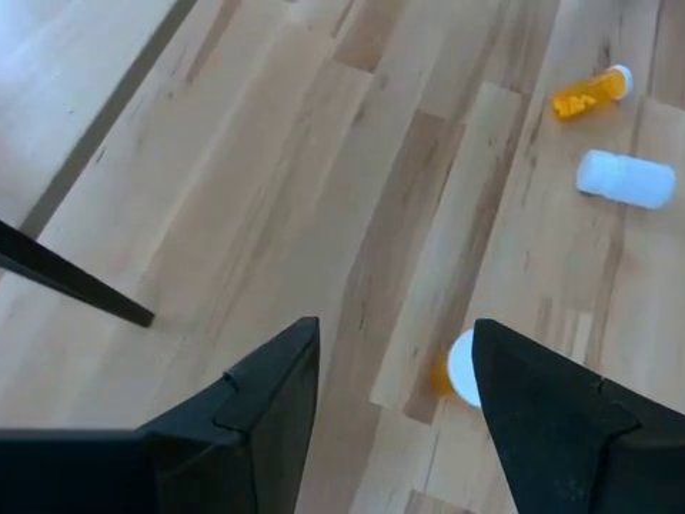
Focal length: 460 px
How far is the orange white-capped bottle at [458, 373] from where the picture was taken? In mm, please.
It's roughly 248 millimetres from the lens.
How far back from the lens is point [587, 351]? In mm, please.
Approximately 316 millimetres.
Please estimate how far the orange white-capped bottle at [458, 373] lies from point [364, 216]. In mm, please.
I'd say 144 millimetres.
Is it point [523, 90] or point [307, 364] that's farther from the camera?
Probably point [523, 90].
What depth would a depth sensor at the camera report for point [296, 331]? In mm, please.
It's about 97 millimetres away.
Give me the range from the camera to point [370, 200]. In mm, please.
Estimated at 352 millimetres.
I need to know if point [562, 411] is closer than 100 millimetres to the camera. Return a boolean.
true
